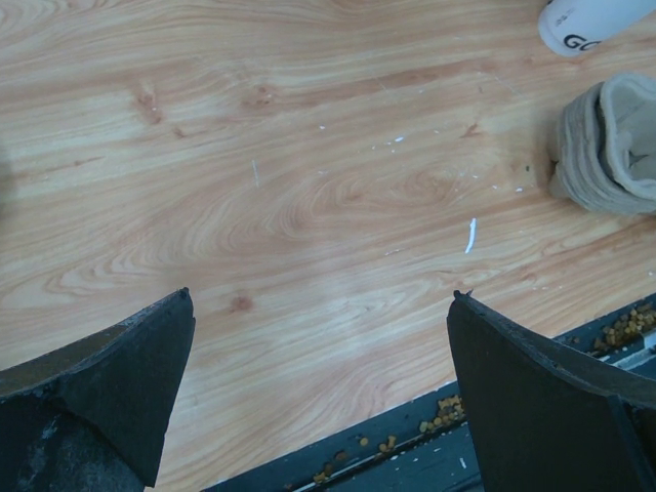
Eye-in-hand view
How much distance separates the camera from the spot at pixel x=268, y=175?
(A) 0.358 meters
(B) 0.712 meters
(A)
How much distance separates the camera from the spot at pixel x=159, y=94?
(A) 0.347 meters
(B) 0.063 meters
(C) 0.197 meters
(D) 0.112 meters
(A)
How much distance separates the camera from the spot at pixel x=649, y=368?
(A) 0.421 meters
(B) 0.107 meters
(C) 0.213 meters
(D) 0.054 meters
(A)
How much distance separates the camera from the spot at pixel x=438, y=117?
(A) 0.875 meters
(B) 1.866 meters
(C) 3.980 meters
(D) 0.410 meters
(D)
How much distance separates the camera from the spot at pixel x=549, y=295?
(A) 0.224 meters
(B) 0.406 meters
(B)
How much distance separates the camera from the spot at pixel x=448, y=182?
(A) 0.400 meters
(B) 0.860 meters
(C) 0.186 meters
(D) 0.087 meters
(A)
